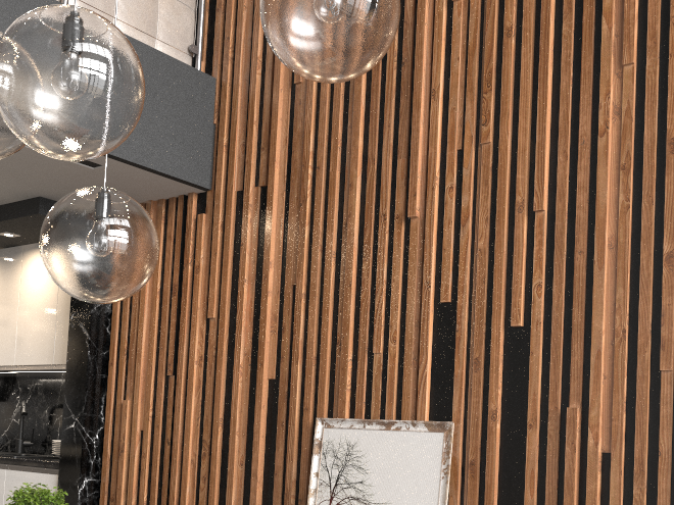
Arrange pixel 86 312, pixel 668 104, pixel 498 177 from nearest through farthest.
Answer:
pixel 668 104 → pixel 498 177 → pixel 86 312

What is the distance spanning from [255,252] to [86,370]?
4.25 feet

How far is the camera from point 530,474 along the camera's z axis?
11.1ft

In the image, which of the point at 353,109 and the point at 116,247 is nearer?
the point at 116,247

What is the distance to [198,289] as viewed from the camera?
4729 millimetres

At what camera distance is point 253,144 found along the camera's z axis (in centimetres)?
468

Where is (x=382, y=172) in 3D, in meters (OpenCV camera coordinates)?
(0.20, -0.35, 4.13)

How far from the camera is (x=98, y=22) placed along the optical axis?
4.72 feet

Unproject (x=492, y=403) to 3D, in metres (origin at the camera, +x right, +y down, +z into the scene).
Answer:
(0.63, 0.60, 3.54)

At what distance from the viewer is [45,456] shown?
596 cm

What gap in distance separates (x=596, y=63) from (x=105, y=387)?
124 inches

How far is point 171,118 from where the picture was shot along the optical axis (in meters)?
4.66

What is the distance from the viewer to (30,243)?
5.93 metres

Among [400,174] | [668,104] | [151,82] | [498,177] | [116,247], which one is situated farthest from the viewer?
[151,82]

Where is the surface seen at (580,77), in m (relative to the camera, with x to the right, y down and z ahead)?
(0.95, -0.68, 3.64)

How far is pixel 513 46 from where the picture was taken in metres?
3.84

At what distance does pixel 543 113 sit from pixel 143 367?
100 inches

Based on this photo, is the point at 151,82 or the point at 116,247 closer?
the point at 116,247

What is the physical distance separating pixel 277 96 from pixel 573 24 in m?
1.54

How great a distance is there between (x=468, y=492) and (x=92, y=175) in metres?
2.53

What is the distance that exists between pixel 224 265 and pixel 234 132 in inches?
27.6

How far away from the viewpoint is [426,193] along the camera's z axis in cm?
398

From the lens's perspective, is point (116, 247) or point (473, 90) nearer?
point (116, 247)
